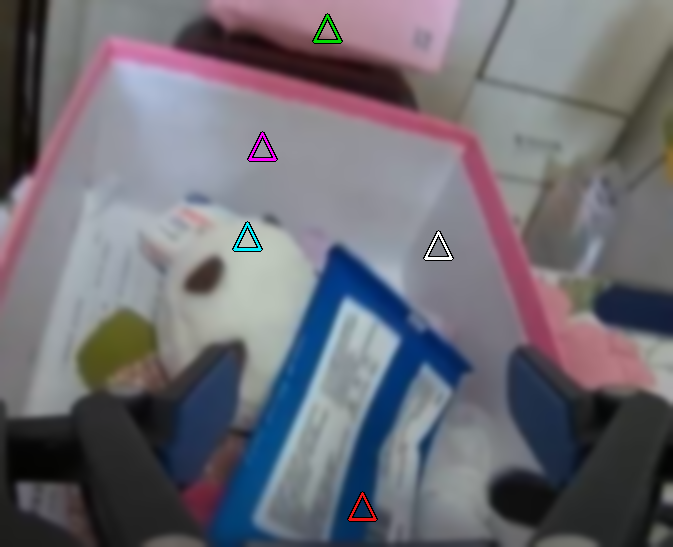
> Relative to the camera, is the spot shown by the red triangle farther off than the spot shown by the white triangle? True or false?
False.
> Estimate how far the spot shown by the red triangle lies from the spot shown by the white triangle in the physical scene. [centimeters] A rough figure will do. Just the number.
18
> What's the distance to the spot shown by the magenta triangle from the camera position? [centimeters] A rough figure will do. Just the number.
35
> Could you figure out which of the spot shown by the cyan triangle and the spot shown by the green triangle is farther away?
spot shown by the green triangle
